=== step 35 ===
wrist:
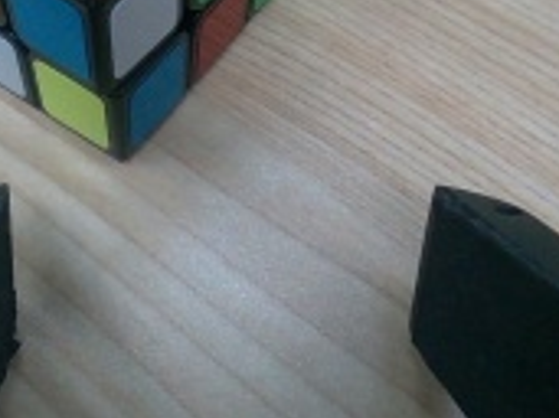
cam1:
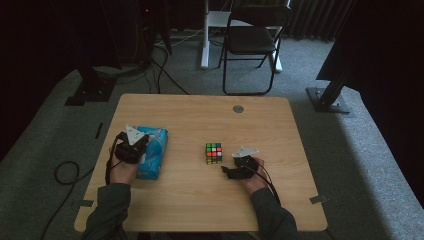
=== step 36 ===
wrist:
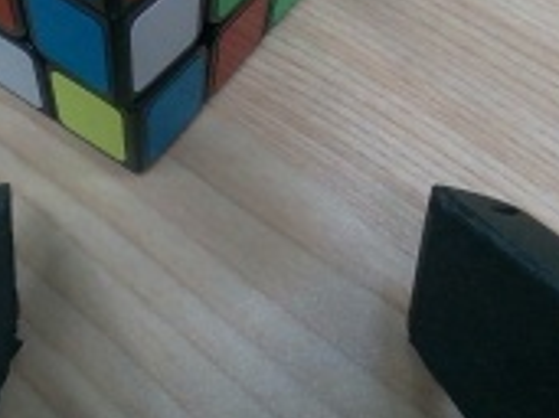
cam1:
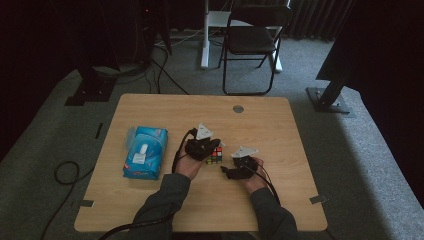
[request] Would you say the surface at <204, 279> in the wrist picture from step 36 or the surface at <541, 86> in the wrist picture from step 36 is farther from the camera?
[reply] the surface at <541, 86> in the wrist picture from step 36
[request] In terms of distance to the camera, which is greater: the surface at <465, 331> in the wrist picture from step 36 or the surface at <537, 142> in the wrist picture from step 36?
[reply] the surface at <537, 142> in the wrist picture from step 36
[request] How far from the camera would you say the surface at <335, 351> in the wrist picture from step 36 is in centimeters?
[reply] roughly 10.8 cm
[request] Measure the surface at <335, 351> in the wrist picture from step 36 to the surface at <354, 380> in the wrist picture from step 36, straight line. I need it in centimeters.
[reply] roughly 0.5 cm
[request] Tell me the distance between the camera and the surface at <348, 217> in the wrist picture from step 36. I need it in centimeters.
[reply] roughly 12.0 cm
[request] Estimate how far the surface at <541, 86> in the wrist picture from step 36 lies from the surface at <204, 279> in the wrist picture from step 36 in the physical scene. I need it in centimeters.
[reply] roughly 7.3 cm
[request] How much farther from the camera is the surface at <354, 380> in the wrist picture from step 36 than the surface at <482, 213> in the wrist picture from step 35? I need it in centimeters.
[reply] 2.1 cm
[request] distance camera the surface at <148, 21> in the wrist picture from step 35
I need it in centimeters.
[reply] roughly 9.7 cm
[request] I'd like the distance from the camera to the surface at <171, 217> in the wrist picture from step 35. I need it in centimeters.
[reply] roughly 11.5 cm
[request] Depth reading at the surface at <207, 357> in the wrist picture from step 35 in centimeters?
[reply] roughly 10.4 cm
